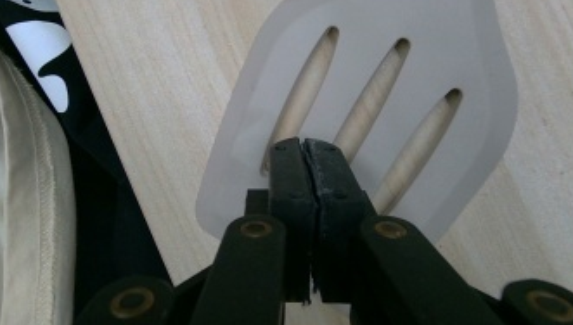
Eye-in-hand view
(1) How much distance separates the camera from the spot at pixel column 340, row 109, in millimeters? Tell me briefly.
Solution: The camera sees the spot at pixel column 340, row 109 at a depth of 112 millimeters.
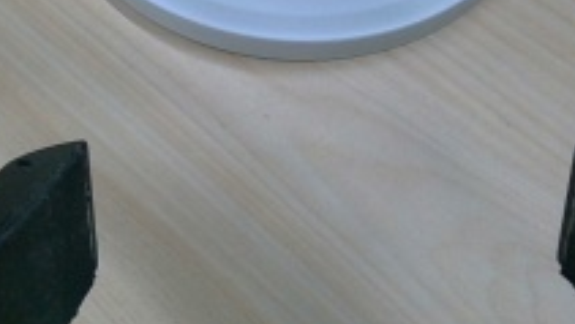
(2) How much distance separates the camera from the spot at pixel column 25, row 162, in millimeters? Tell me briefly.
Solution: The camera sees the spot at pixel column 25, row 162 at a depth of 90 millimeters.
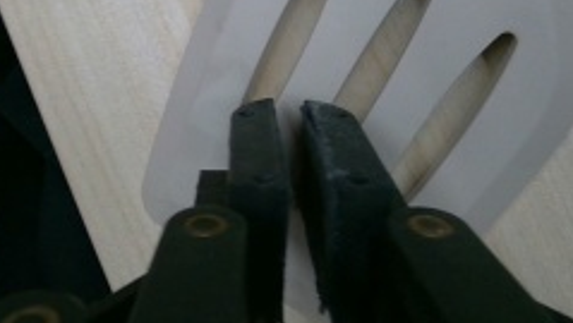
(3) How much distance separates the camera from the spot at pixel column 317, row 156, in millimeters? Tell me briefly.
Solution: The camera sees the spot at pixel column 317, row 156 at a depth of 81 millimeters.
